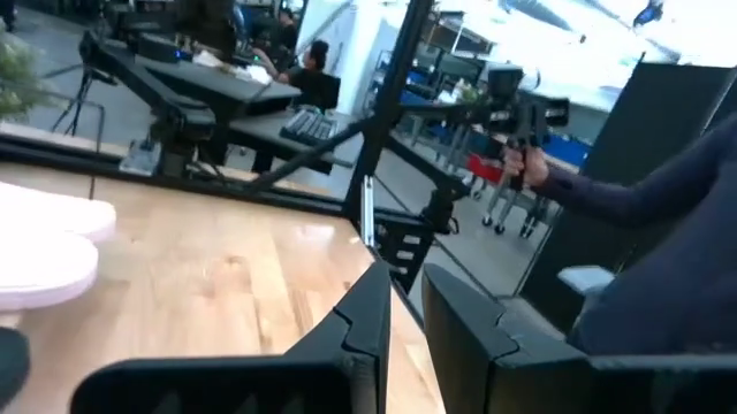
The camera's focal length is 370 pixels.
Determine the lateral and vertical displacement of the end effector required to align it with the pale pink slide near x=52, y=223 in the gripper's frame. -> 32.1 centimetres to the left, 7.9 centimetres down
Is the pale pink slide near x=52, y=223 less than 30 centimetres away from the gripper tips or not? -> no
